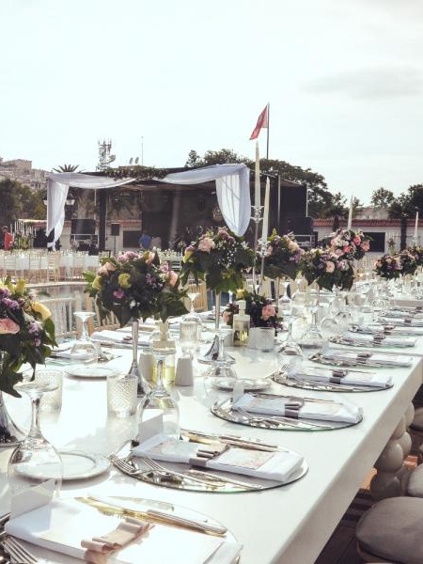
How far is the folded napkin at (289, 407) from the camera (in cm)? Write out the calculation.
Edge pixels: (233, 402), (362, 415)
True span: about 35.9 cm
Span in pixels = sqrt((362 - 233)^2 + (415 - 402)^2) = 130 px
Focal length: about 720 px
Depth = focal length * true span / span in pixels = 720 * 35.9 / 130 = 198.8 cm
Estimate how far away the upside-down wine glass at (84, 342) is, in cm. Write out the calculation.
Edge pixels: (85, 311), (85, 363)
True span: about 19.1 cm
Span in pixels = 363 - 311 = 52 px
Depth = focal length * true span / span in pixels = 720 * 19.1 / 52 = 264.5 cm
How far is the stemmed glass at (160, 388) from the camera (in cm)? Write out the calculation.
Edge pixels: (164, 341), (164, 432)
True span: about 21.6 cm
Span in pixels = 432 - 341 = 91 px
Depth = focal length * true span / span in pixels = 720 * 21.6 / 91 = 170.9 cm
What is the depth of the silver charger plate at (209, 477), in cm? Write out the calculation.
Edge pixels: (111, 462), (302, 477)
True span: about 38.1 cm
Span in pixels = sqrt((302 - 111)^2 + (477 - 462)^2) = 192 px
Depth = focal length * true span / span in pixels = 720 * 38.1 / 192 = 142.9 cm
